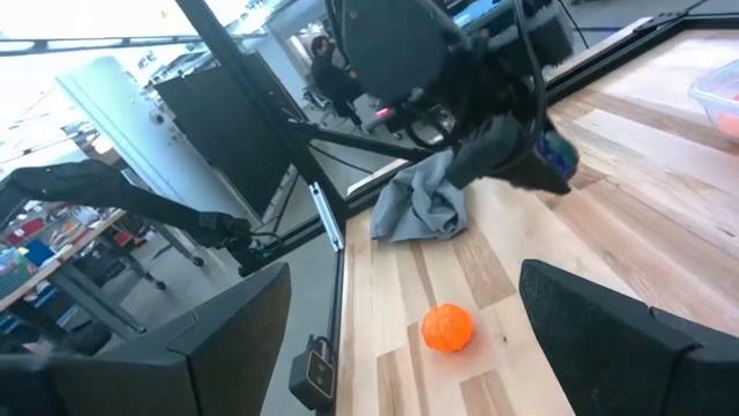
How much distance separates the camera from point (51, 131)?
12.597 feet

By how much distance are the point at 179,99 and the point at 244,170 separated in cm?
96.3

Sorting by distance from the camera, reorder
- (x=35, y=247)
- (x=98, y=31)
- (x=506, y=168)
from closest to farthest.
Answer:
1. (x=506, y=168)
2. (x=35, y=247)
3. (x=98, y=31)

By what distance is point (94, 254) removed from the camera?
137.60 inches

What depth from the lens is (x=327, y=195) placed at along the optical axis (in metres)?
0.784

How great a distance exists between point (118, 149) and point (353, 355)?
4.264 m

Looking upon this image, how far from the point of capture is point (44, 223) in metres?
3.284

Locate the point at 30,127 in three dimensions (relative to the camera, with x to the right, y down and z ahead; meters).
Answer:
(-3.449, -0.834, 3.768)

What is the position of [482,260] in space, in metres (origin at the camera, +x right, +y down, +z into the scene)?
(0.142, 0.064, 0.473)

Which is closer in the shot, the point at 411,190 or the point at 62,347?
the point at 411,190

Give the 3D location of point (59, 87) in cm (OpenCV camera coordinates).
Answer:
(-296.6, -116.9, 354.0)

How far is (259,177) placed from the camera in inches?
173.83

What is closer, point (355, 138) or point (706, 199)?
point (706, 199)

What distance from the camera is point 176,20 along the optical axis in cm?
430.3

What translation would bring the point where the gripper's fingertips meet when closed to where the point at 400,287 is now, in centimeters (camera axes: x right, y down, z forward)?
(3.1, 8.9, 41.5)

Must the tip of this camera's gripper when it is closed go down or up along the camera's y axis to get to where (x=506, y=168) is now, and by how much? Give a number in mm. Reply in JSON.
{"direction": "up", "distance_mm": 51}

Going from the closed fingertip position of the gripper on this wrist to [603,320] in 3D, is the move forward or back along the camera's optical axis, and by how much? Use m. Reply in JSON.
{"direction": "back", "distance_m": 0.037}

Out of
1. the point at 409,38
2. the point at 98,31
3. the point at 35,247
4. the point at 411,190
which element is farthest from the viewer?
the point at 98,31

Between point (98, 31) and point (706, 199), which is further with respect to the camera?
point (98, 31)

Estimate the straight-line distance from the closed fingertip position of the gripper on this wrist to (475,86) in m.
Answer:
0.233

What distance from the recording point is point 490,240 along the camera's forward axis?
0.496 meters

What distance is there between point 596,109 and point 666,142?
0.180 metres

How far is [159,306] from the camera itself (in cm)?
361.7

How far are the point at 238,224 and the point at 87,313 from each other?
306.4cm

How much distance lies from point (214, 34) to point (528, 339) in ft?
2.191

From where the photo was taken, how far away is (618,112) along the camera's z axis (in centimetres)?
57.3

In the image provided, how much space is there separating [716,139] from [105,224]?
403.2cm
